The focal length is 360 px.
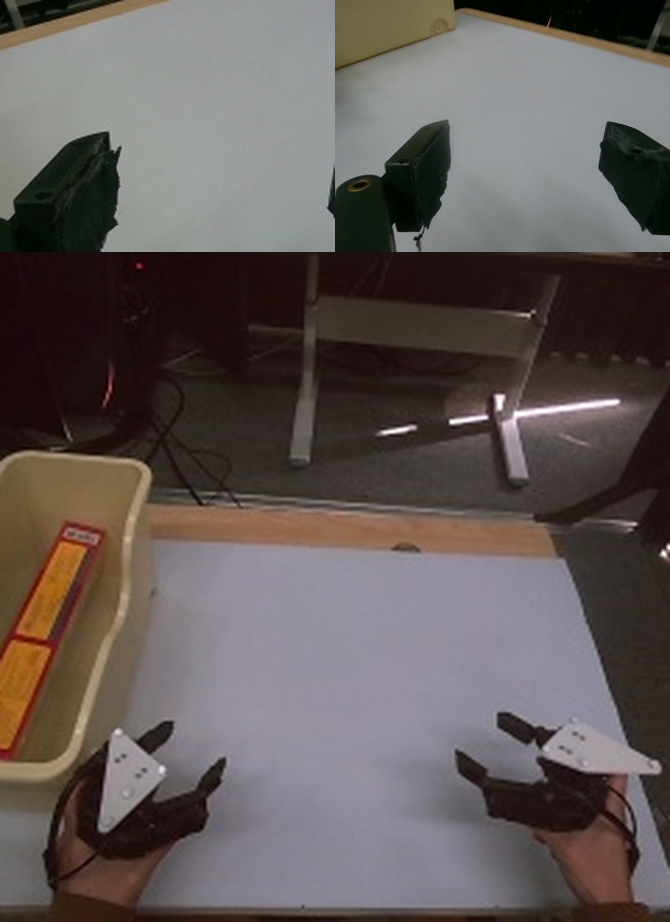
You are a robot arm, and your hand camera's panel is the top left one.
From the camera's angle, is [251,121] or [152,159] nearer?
[152,159]

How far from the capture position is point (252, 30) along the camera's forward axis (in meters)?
0.40

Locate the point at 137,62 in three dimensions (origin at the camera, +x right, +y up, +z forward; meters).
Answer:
(-0.029, 0.063, 0.367)

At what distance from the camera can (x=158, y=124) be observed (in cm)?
28.8

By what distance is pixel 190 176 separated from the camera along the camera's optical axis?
0.24 metres

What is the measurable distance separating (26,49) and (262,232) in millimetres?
336

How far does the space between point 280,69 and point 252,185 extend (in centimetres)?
14.7

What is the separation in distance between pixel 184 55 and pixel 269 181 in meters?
0.18

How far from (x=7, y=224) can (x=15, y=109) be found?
277 millimetres

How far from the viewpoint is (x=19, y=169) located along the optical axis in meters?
0.26

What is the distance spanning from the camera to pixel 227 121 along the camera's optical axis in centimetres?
28.1

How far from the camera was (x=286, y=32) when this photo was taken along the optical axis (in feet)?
1.27

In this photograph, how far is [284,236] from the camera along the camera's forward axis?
19.6 cm

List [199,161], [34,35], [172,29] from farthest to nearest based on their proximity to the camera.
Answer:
[34,35] > [172,29] > [199,161]

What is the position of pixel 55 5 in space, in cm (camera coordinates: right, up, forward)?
(-57.1, 61.6, 193.8)

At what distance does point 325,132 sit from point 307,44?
13.9 centimetres

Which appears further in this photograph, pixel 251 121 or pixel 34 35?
pixel 34 35

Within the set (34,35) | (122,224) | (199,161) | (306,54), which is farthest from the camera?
(34,35)

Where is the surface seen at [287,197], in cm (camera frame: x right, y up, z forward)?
(7.4, -4.4, 21.7)

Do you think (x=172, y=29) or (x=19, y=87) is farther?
(x=172, y=29)

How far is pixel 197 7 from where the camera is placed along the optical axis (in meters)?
0.46

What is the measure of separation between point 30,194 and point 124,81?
10.90 inches

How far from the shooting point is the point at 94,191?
0.281 feet
